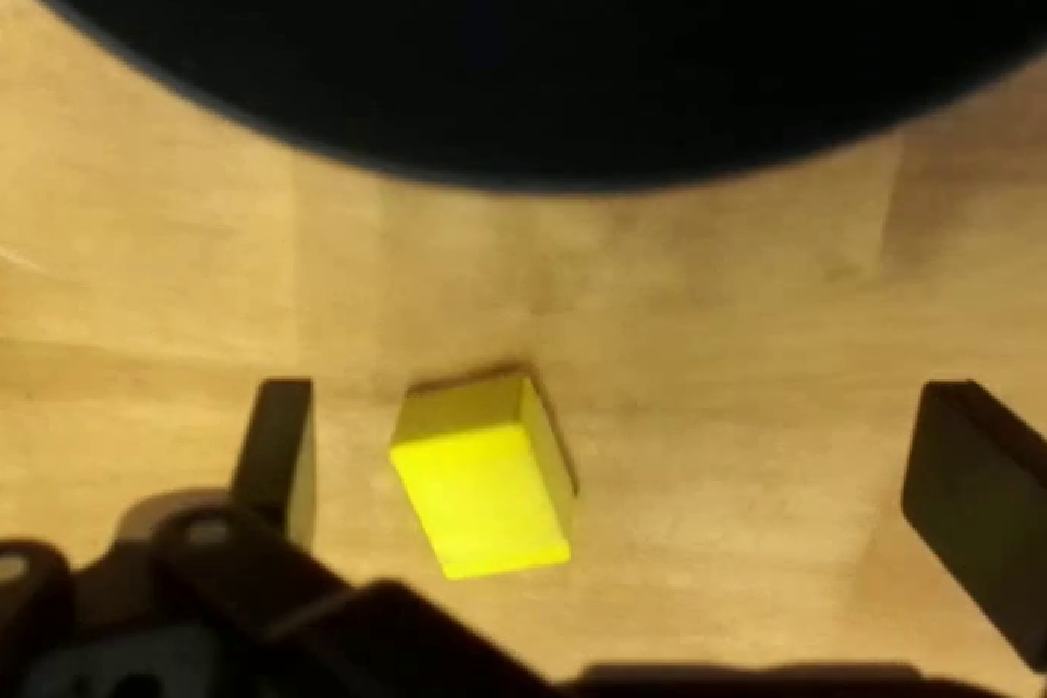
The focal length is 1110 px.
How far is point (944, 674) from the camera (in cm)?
25.6
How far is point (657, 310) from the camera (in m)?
0.22
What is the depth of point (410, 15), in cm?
16.0
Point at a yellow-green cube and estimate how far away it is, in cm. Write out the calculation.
Position in the image: (475, 446)
Edge pixels: (466, 384), (501, 570)
Apparent size = sqrt((501 - 466)^2 + (570 - 384)^2) = 189 px
Physical size: about 3.9 cm
Depth = focal length * physical size / apparent size = 1110 * 3.9 / 189 = 22.9 cm
